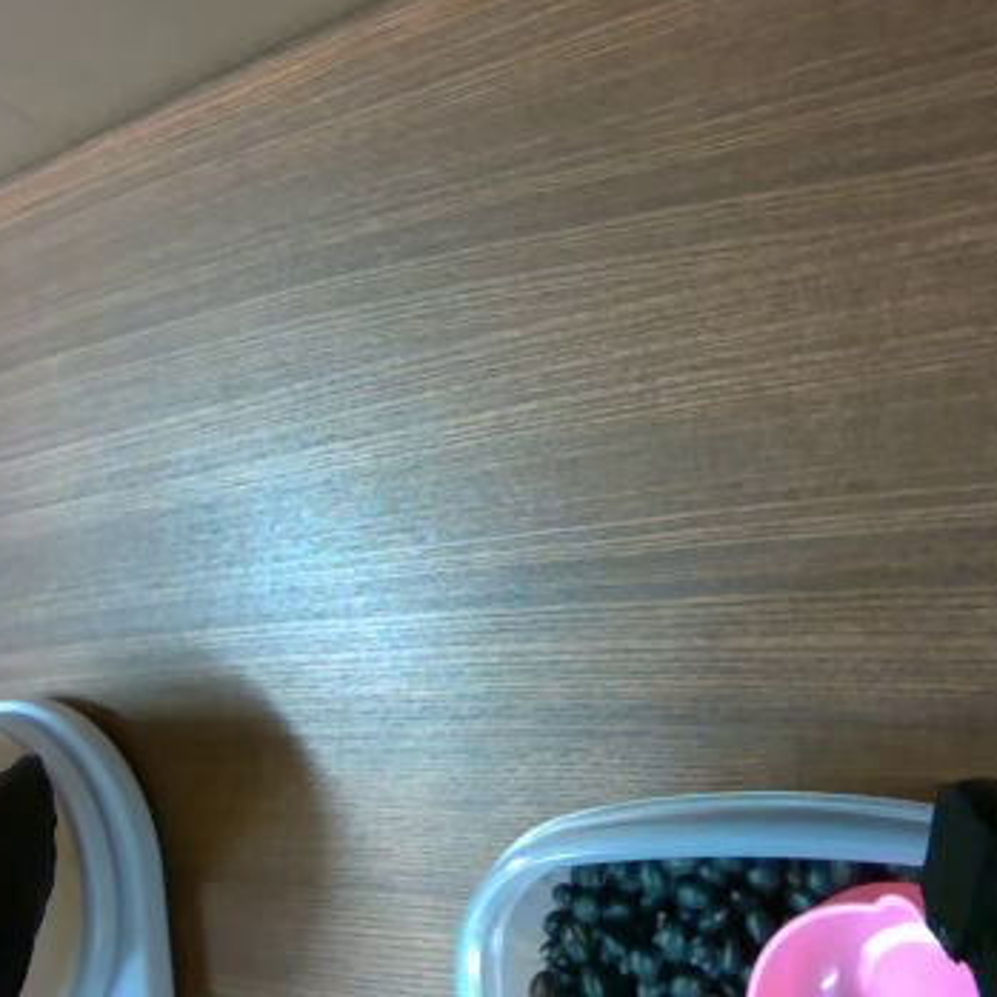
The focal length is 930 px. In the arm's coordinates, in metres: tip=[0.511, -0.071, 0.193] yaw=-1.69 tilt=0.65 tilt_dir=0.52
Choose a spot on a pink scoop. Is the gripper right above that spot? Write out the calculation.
Pink scoop: pixel (861, 949)
Spot straight below the gripper: (784, 646)
Offset right in the image ~ 0.024 m
Offset up in the image ~ -0.065 m
Image right, in the arm's axes = (cos(yaw), sin(yaw)) = (cos(-1.69), sin(-1.69)) = (-0.119, -0.993)
Image up, in the arm's axes = (-sin(yaw), cos(yaw)) = (0.993, -0.119)
Move = offset right * image right + offset up * image up = 0.024 * (-0.119, -0.993) + (-0.065) * (0.993, -0.119) = (-0.067, -0.016) m
Goal = tip + move = (0.511, -0.071) + (-0.067, -0.016) = (0.444, -0.087) m
Length of the move = sqrt((-0.067)**2 + (-0.016)**2) = 0.069 m
Lined up (within 0.02 m)? 0.069 >= 0.02, so no
